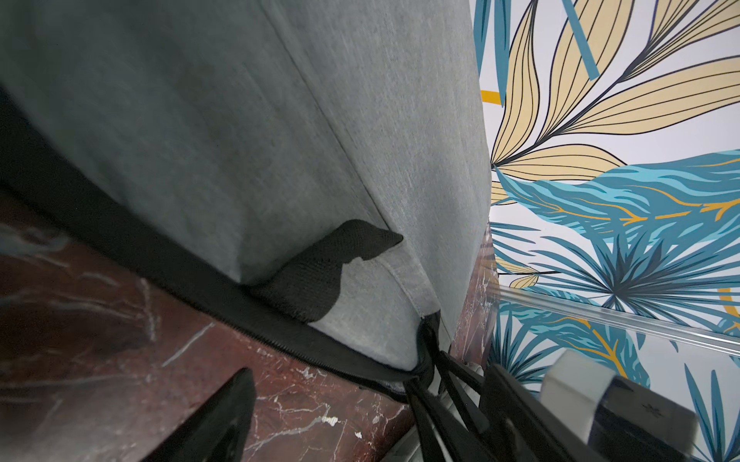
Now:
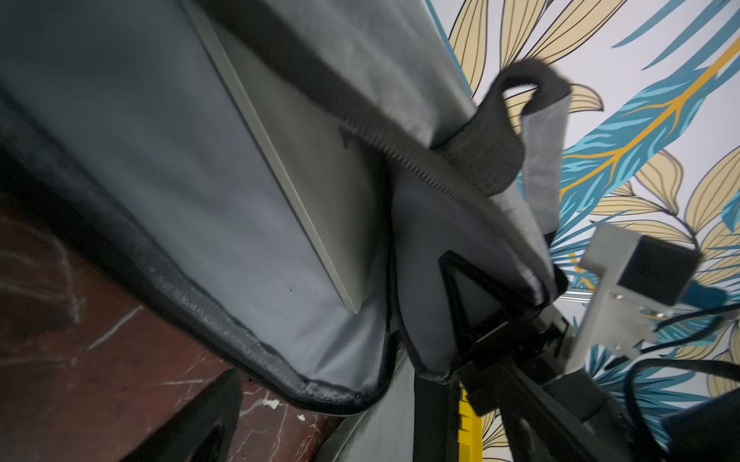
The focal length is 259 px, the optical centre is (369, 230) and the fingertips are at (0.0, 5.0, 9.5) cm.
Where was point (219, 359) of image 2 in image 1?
[283, 375]
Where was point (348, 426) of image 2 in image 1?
[405, 449]
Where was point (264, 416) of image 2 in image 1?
[322, 433]
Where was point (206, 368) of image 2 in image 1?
[269, 385]
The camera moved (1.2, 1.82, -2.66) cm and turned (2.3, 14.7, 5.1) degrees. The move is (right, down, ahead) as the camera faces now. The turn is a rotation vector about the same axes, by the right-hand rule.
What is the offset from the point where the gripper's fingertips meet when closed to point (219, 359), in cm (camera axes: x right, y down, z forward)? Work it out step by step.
Match in image 1: (283, 375)
Lens distortion: small
Corrected for the turn = (283, 375) rotated by (-2.3, -14.7, -5.1) degrees = (214, 420)
Shift in y = 420 - 359 = 61 px
Pixels from centre = 420 - 230 = 190 px
Depth = (focal length * move down - pixels from centre * move ahead) / shift = (259 * 1.82 - 190 * (-2.66)) / 61 = (471.38 - (-505.4)) / 61 = 976.78 / 61 = 16.0 cm
Right of the camera ≈ -9.3 cm
Down from the camera ≈ 7.5 cm
Offset = (right, down, depth) - fingertips = (-9.3, 7.5, 16.0) - (0.0, 5.0, 9.5) = (-9.3, 2.5, 6.5) cm
Would closing now pinch that exact spot? no
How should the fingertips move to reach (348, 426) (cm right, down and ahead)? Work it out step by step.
Match in image 1: (405, 449)
Lens distortion: small
Corrected for the turn = (405, 449) rotated by (-2.3, -14.7, -5.1) degrees = (359, 463)
Shift in y = 463 - 426 = 37 px
Pixels from centre = 463 - 230 = 233 px
Depth = (focal length * move down - pixels from centre * move ahead) / shift = (259 * 1.82 - 233 * (-2.66)) / 37 = (471.38 - (-619.78)) / 37 = 1091.16 / 37 = 29.5 cm
Right of the camera ≈ -2.3 cm
Down from the camera ≈ 20.9 cm
Offset = (right, down, depth) - fingertips = (-2.3, 20.9, 29.5) - (0.0, 5.0, 9.5) = (-2.3, 15.9, 20.0) cm
Would closing now pinch that exact spot? no
